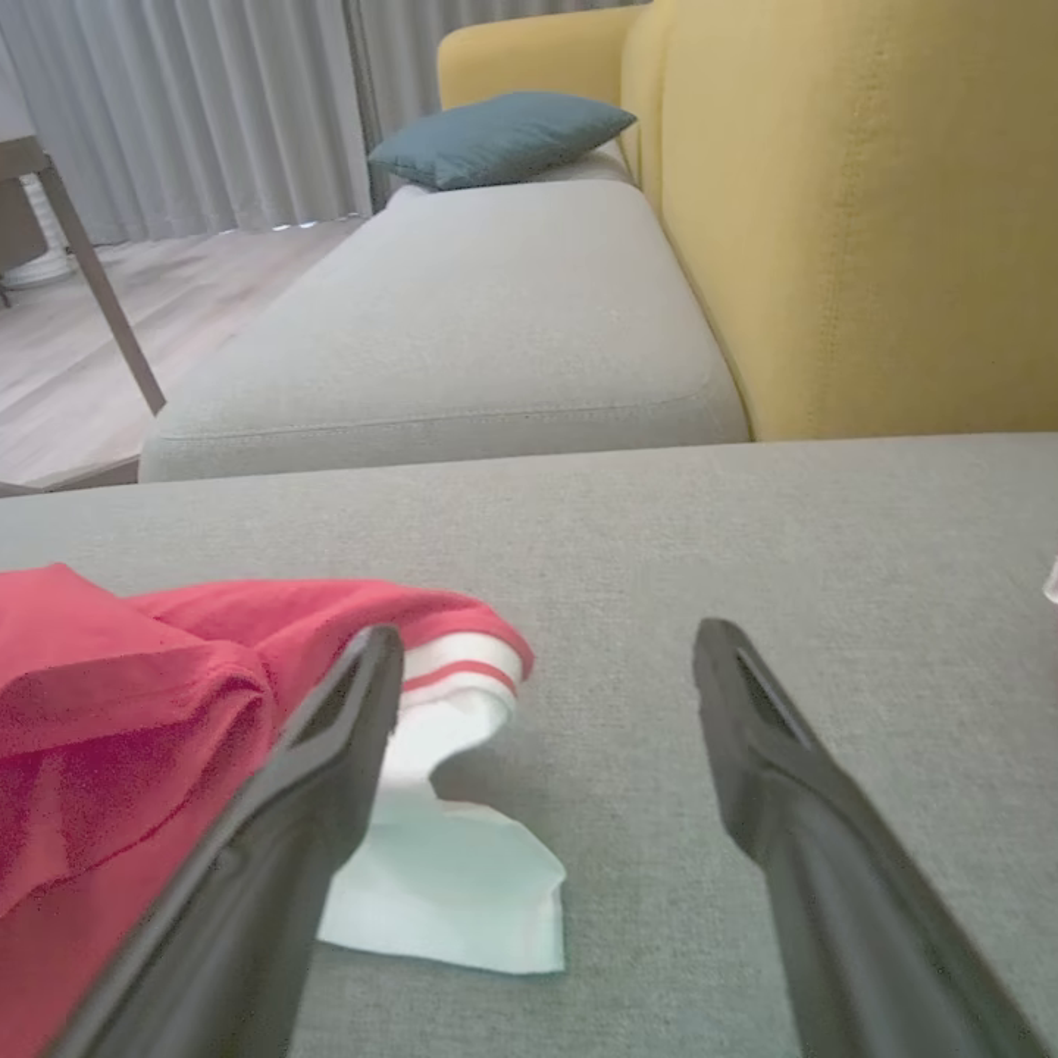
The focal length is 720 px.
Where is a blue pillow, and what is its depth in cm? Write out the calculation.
Location: (519, 134)
Edges: (389, 171), (617, 107)
Apparent size = √((617 − 389)² + (171 − 107)²) = 237 px
Actual size ≈ 53.3 cm
Distance from the camera = focal length × actual size / apparent size = 720 × 53.3 / 237 = 161.9 cm
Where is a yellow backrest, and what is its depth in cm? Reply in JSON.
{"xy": [970, 178], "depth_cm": 43.5}
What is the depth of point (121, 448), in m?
1.495
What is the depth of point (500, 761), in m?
0.245
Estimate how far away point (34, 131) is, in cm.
334.5
